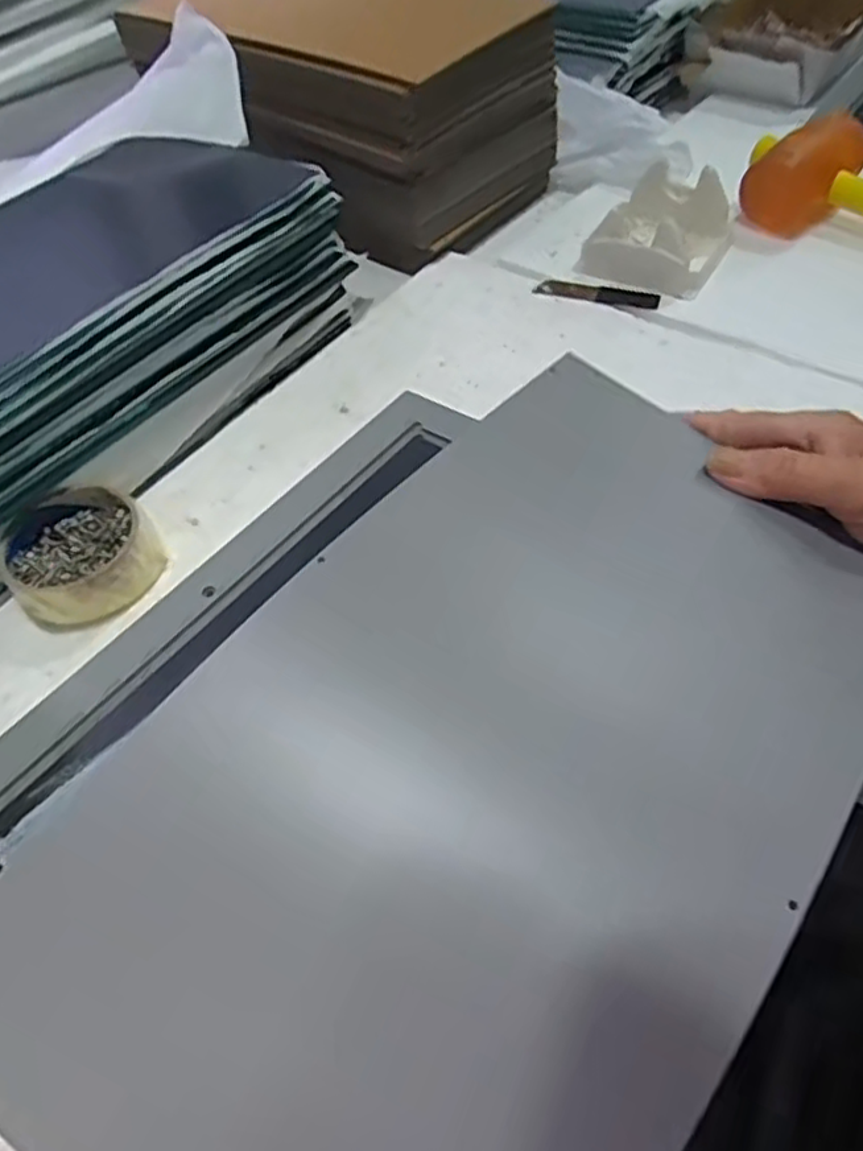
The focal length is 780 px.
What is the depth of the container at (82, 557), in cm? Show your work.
Edge pixels: (15, 600), (146, 513)
Actual span ~ 9.7 cm
Span in the image = sqrt((146 - 15)**2 + (600 - 513)**2) = 157 px
Depth = focal length * actual span / span in the image = 780 * 9.7 / 157 = 48.2 cm
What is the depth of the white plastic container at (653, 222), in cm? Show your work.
Edge pixels: (605, 215), (726, 251)
Actual span ~ 11.0 cm
Span in the image = sqrt((726 - 605)**2 + (251 - 215)**2) = 126 px
Depth = focal length * actual span / span in the image = 780 * 11.0 / 126 = 68.1 cm
